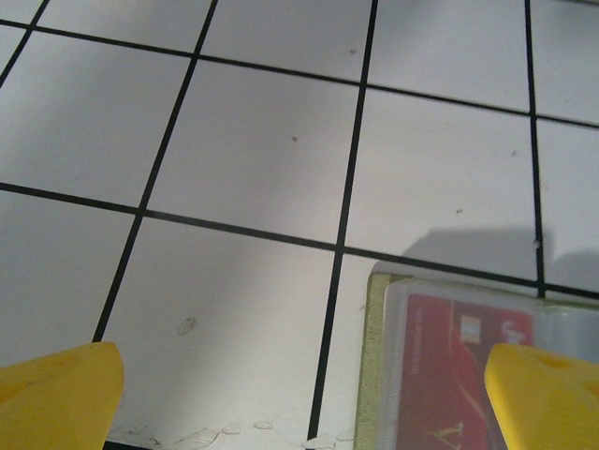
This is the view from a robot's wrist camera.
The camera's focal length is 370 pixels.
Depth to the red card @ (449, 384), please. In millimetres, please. The red card @ (449, 384) is at a depth of 152 mm.
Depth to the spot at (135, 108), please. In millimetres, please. The spot at (135, 108) is at a depth of 202 mm.
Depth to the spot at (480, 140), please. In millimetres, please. The spot at (480, 140) is at a depth of 205 mm.
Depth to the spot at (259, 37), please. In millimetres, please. The spot at (259, 37) is at a depth of 222 mm.
